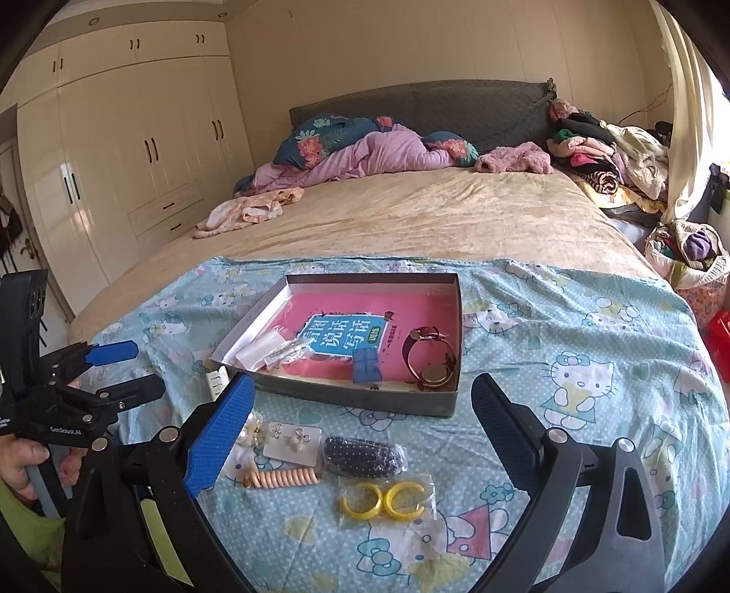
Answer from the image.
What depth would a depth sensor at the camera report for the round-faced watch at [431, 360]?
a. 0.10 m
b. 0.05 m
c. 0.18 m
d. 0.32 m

d. 0.32 m

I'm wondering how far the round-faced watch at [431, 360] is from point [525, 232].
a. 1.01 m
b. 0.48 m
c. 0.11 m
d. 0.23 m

b. 0.48 m

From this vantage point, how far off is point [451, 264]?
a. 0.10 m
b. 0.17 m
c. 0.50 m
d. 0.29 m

c. 0.50 m

